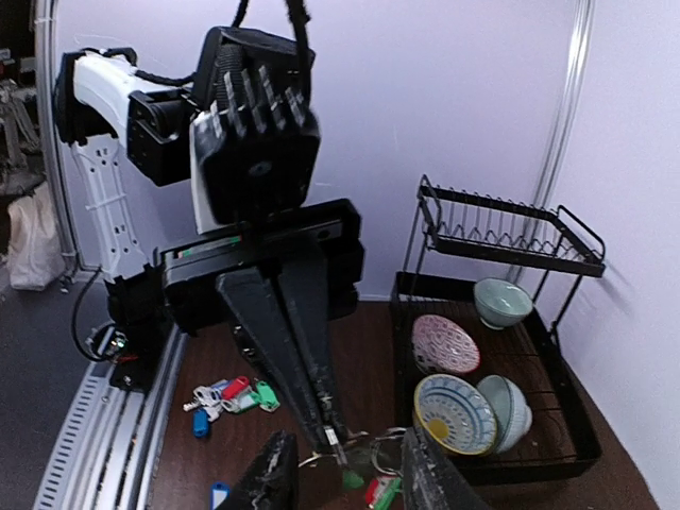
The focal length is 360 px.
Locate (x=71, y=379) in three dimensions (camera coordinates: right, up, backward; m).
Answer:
(-0.420, -0.198, -0.420)

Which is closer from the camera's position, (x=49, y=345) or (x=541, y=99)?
(x=49, y=345)

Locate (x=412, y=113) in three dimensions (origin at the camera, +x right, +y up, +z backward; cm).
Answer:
(12.2, 24.7, -60.7)

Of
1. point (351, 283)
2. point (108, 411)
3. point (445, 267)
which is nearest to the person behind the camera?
point (351, 283)

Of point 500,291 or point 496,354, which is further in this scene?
point 500,291

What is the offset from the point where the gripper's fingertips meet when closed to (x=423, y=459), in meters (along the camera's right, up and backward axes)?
(0.017, 0.005, 0.016)

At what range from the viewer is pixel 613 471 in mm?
375

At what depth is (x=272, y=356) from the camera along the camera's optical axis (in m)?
0.13

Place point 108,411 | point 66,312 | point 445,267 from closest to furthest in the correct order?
point 108,411
point 66,312
point 445,267

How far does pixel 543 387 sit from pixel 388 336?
0.29 meters

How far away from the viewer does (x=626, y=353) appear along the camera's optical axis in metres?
0.46

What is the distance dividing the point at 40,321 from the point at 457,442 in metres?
0.73

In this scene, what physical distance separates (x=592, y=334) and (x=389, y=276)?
439mm

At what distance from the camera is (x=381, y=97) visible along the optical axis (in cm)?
58.6

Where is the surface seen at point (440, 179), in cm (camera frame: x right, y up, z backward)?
(18.7, 14.1, -67.8)

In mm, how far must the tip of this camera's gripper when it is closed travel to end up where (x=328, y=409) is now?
37

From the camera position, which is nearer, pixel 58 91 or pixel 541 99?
pixel 58 91

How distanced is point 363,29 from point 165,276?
550mm

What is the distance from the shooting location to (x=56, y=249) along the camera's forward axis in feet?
1.93

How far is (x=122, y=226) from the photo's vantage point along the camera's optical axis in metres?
0.41

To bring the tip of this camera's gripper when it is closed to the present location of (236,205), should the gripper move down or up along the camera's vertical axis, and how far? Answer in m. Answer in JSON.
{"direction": "up", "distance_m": 0.070}

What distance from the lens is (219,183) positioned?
100 millimetres

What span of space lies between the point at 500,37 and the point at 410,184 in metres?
0.34

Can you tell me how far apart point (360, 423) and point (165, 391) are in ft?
0.93

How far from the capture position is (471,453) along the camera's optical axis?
0.36 meters

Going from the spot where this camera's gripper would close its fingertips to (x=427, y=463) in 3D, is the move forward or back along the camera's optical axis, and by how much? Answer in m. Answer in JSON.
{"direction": "back", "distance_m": 0.019}

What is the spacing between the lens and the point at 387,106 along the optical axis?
597 mm
